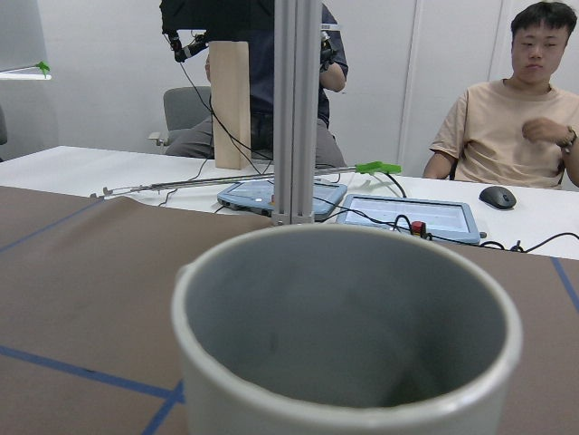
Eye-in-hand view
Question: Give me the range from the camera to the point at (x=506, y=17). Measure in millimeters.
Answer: 2132 mm

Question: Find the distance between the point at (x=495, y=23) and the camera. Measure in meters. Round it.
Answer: 2.15 m

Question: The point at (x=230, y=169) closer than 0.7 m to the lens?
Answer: no

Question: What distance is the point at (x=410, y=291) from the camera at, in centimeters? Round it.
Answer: 14 cm

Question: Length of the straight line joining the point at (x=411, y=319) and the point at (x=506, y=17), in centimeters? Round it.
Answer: 249 cm

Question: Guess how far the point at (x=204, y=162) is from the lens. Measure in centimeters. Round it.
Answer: 146 cm

